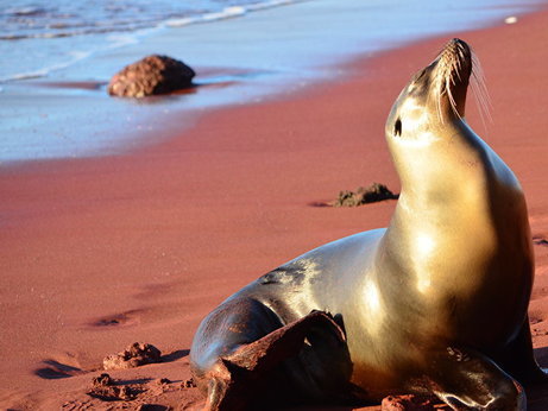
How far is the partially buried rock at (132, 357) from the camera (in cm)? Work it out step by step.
Edge pixels: (102, 363), (160, 350)
Real size ~ 31.1 cm
Apparent size = sqrt((160 - 102)**2 + (363 - 350)**2) = 59 px
Focal length ~ 1900 px
Depth = focal length * real size / apparent size = 1900 * 31.1 / 59 = 1001.5 cm
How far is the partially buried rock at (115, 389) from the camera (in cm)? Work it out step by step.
Edge pixels: (91, 381), (136, 397)
Real size ~ 22.5 cm
Apparent size = sqrt((136 - 91)**2 + (397 - 381)**2) = 48 px
Depth = focal length * real size / apparent size = 1900 * 22.5 / 48 = 890.6 cm
